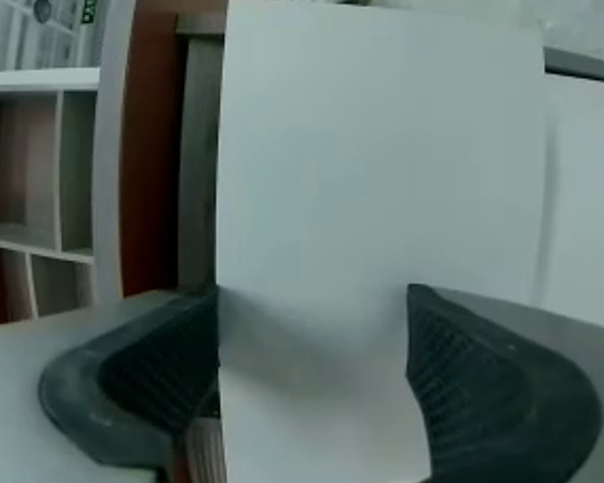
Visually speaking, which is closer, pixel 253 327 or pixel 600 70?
pixel 253 327

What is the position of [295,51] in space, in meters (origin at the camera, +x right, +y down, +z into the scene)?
(-0.002, -0.058, 0.086)

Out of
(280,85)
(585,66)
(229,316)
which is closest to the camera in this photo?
(280,85)

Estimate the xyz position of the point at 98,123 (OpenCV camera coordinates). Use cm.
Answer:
(-6.9, -3.5, 9.2)

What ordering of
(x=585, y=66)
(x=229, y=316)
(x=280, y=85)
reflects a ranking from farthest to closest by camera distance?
1. (x=585, y=66)
2. (x=229, y=316)
3. (x=280, y=85)

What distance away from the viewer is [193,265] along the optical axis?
0.159 meters

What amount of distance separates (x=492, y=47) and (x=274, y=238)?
9.8 cm

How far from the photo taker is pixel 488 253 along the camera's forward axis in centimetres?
10.6

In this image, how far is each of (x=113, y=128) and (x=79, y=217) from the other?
0.476 meters

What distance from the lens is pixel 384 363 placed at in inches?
4.63

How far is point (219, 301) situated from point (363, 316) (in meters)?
0.048

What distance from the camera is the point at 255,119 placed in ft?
0.302

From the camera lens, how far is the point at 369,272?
4.20 inches

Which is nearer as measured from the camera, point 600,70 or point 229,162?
point 229,162

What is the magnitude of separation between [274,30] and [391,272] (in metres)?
0.087

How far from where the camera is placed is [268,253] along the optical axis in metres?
0.104

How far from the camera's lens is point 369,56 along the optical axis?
8.6 centimetres

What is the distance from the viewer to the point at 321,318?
11.1cm

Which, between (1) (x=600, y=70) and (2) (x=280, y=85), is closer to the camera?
(2) (x=280, y=85)

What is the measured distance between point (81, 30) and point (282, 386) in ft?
11.826

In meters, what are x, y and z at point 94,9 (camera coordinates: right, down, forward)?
(-1.887, -1.869, 1.986)

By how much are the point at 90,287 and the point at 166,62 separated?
60.4 centimetres

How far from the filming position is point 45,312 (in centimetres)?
48.7
